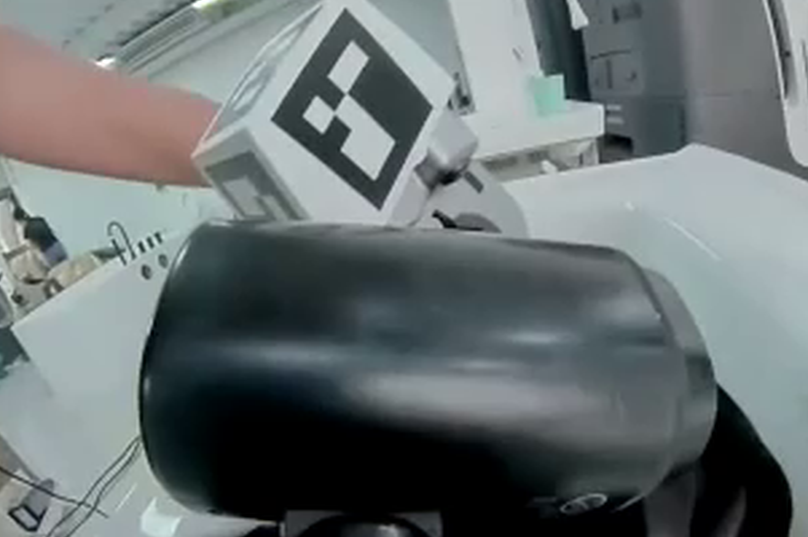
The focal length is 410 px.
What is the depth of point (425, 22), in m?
3.66
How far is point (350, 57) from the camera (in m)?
0.12
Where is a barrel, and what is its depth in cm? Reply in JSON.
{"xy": [433, 363], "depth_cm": 8.0}
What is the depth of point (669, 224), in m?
0.24
